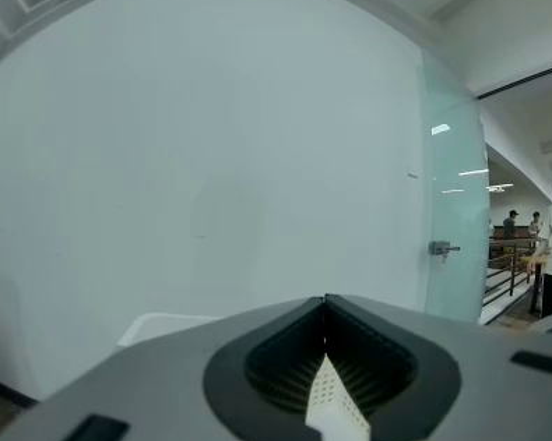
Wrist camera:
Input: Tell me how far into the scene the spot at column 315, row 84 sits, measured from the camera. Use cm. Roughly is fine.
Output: 83 centimetres.
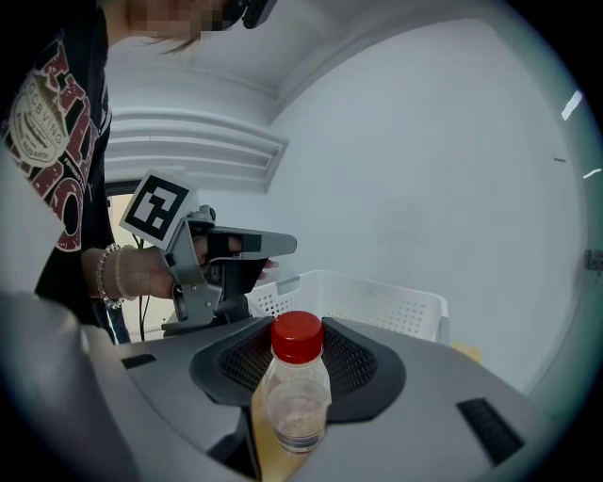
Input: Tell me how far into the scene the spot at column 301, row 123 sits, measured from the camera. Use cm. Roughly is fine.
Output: 105 centimetres.
